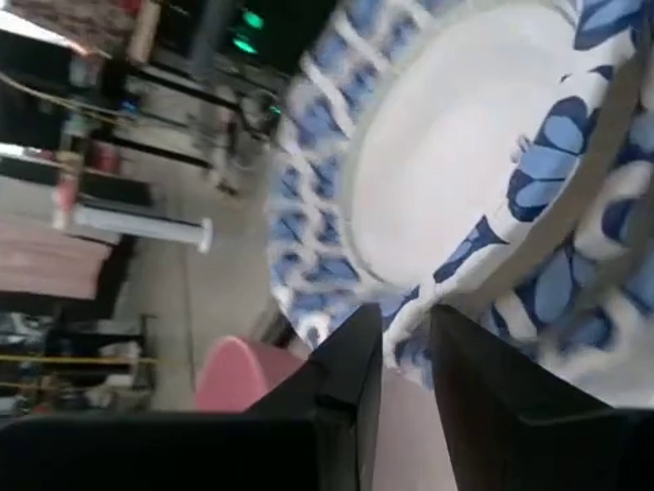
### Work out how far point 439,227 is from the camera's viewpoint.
The camera is 0.18m from point 439,227.

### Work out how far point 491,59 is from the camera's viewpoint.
The camera is 0.18m from point 491,59.

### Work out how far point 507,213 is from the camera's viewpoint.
The camera is 0.10m from point 507,213.

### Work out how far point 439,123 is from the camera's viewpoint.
The camera is 0.19m from point 439,123.

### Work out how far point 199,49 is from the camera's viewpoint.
The camera is 2.85m from point 199,49.

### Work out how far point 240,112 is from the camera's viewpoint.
The camera is 3.48m from point 240,112.

